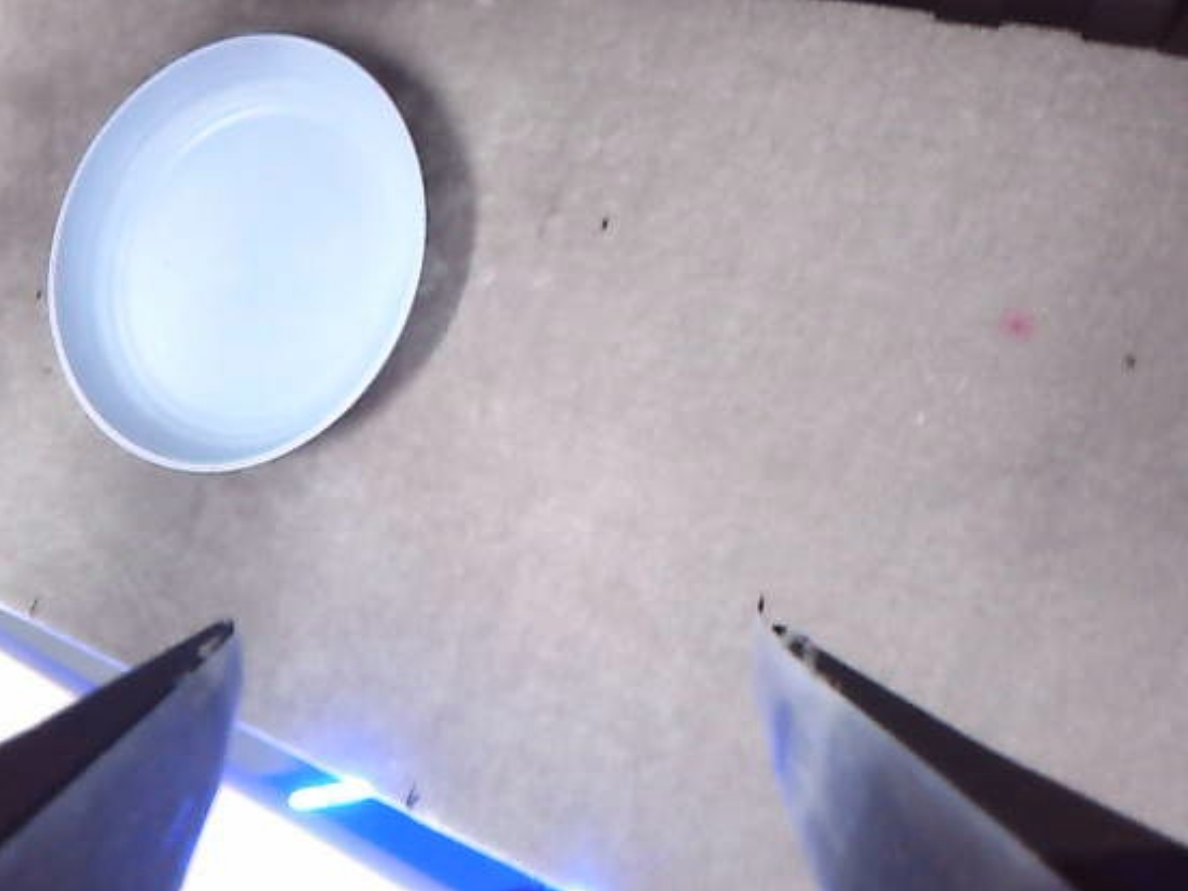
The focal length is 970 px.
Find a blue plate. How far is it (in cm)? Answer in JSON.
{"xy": [237, 248], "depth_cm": 45.9}
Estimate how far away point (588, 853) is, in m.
0.373
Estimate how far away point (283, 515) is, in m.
0.438
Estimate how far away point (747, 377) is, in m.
0.373
